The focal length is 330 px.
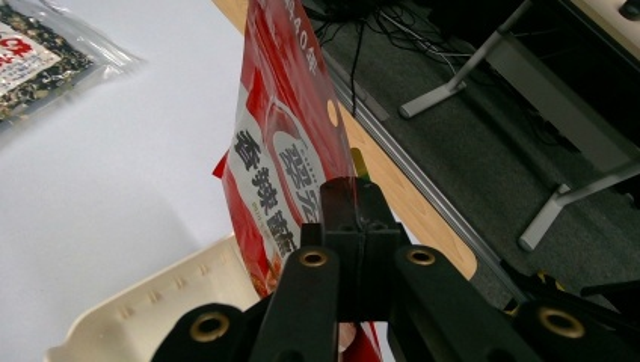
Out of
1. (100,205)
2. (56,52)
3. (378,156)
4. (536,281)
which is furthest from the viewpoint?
(536,281)

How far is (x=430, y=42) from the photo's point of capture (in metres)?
1.859

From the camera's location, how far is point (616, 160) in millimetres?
1358

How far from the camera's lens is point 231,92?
461mm

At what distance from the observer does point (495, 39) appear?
1.401 meters

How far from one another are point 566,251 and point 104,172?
1.804 metres

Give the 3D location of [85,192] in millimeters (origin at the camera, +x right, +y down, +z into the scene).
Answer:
(-247, 12, 343)

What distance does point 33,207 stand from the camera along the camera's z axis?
32.2cm

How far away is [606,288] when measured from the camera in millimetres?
1101

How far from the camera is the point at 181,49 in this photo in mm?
466

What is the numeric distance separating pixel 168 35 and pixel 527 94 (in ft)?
5.081

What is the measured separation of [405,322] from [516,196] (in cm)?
173.4

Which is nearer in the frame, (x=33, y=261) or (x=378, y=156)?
(x=33, y=261)

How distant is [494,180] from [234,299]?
151.4 centimetres

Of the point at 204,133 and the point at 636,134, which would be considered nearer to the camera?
the point at 204,133

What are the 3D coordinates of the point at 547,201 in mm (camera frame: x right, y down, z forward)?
(1113, 100, 1593)

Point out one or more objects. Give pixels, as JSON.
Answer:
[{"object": "packet", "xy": [290, 144]}]

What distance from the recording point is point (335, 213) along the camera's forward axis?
8.7cm
